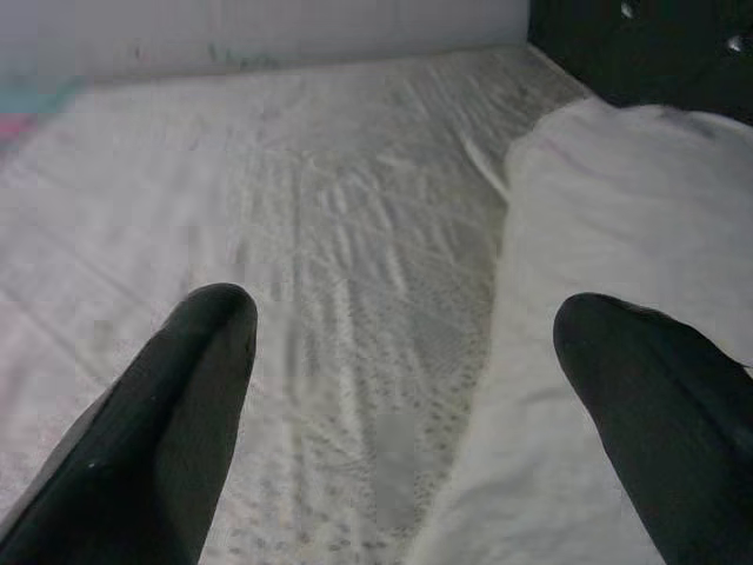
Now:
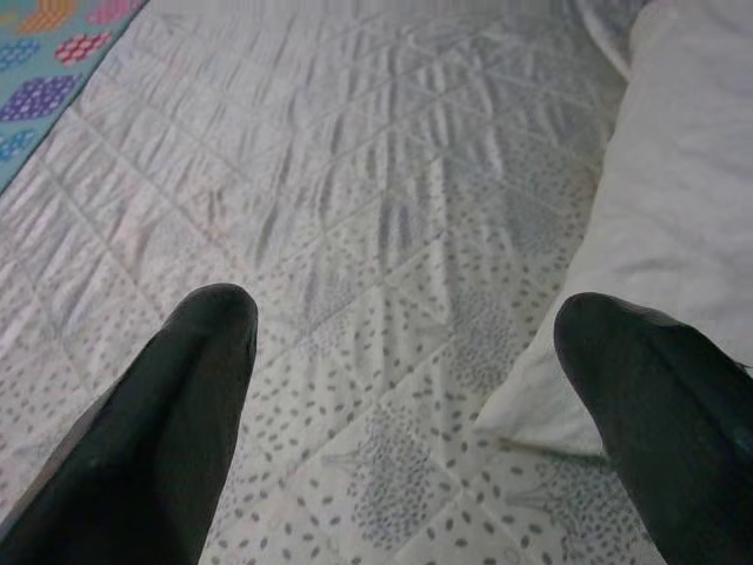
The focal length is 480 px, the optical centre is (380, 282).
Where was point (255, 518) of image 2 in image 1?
out of view
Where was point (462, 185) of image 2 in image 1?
[368, 306]
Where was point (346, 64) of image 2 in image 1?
[249, 186]
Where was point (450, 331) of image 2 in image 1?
[364, 468]
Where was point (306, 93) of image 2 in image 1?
[209, 215]
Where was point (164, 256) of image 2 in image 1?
[38, 404]
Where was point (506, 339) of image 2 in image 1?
[422, 470]
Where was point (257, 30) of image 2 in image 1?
[158, 151]
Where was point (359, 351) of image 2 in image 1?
[268, 500]
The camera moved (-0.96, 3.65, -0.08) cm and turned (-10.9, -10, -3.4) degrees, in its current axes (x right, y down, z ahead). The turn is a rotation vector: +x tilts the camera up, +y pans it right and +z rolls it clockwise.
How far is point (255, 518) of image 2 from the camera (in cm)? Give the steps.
Same point in image 1: out of view, so can't triangulate
Depth by eye ≈ 36.9 cm
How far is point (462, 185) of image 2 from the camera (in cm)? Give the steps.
Same point in image 1: (368, 306)
Lens distortion: small
With the camera's turn undone = (368, 306) rotated by (10.9, 10, 3.4) degrees = (454, 216)
Shift in y = 216 - 185 = 31 px
Pixels from centre = 216 - 282 = -66 px
Depth = (focal length * move down - pixels from centre * move ahead) / shift = (480 * 3.65 - (-66) * (-0.08)) / 31 = (1752 - 5.28) / 31 = 1746.72 / 31 = 56.3 cm
